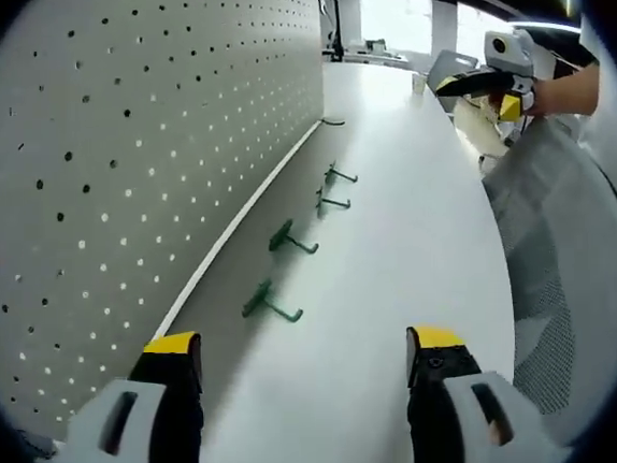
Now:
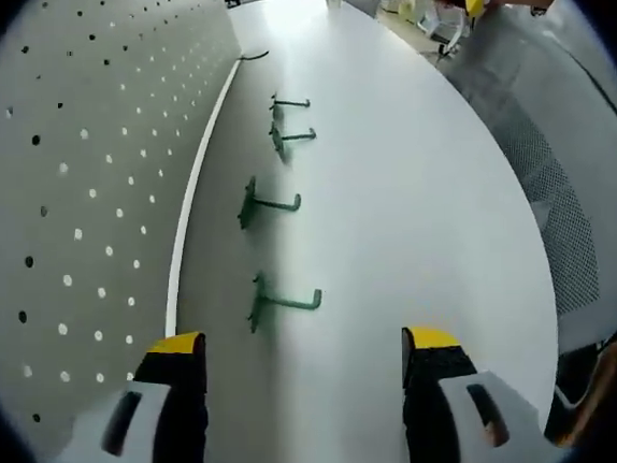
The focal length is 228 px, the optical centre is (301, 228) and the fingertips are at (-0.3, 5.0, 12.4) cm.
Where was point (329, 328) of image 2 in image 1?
[297, 339]
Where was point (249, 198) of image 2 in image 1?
[283, 232]
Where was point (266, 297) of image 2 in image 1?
[263, 299]
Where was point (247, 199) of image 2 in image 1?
[281, 232]
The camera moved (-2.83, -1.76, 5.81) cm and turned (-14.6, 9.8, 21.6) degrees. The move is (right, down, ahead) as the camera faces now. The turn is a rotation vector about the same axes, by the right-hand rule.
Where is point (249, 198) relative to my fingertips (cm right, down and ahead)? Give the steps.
Same point in image 1: (283, 232)
Lens distortion: small
With the camera's turn undone = (283, 232) rotated by (14.6, -9.8, -21.6) degrees = (234, 188)
Shift in x = 234 - 249 = -15 px
Pixels from centre = 234 - 301 = -67 px
Depth = (focal length * move right - pixels from centre * move ahead) / shift = (228 * (-2.83) - (-67) * 5.81) / (-15) = (-645.24 - (-389.27)) / (-15) = -255.97 / (-15) = 17.1 cm
Right of the camera = (x - centre x) * depth / focal length = (249 - 301) * 17.1 / 228 = -3.9 cm
Down from the camera = (y - centre y) * depth / focal length = (198 - 228) * 17.1 / 228 = -2.2 cm
Offset = (right, down, depth) - fingertips = (-3.9, -2.2, 17.1) - (-0.3, 5.0, 12.4) = (-3.6, -7.2, 4.7) cm
Between the fingers? no
